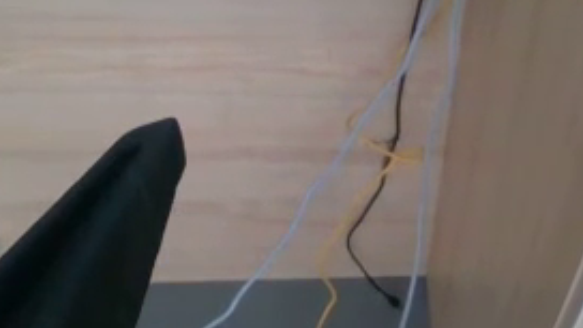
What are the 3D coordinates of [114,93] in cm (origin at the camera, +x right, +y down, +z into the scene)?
(-22.2, -9.0, 98.0)

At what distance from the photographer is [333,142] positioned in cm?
101.3

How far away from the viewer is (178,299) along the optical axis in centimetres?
125.2

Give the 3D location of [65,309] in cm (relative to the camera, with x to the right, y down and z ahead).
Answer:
(-2.6, 1.8, 9.1)

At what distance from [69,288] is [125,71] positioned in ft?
2.904

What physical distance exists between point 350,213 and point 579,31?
71.0 cm

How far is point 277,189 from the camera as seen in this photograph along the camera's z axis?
1.092m

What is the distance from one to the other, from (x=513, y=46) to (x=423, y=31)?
0.257m

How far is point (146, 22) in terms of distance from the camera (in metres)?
0.896

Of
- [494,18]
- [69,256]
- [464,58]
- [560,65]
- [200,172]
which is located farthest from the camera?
[200,172]

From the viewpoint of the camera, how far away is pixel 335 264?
1.220m

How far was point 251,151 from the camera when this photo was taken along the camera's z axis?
1039 mm

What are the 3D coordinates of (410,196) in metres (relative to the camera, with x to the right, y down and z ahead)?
(0.184, 0.051, 1.075)

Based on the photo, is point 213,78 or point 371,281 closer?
point 213,78

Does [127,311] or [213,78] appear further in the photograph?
[213,78]

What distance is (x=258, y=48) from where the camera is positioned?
0.909m

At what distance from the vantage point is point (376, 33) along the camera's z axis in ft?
2.872

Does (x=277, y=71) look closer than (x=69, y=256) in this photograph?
No

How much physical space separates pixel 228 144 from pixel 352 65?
0.224 meters

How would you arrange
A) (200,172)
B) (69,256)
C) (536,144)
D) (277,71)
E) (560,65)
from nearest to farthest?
(69,256)
(560,65)
(536,144)
(277,71)
(200,172)

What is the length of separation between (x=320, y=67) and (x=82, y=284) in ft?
2.758

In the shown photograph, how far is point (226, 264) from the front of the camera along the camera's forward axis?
123.6 cm

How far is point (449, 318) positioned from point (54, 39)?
61.8cm
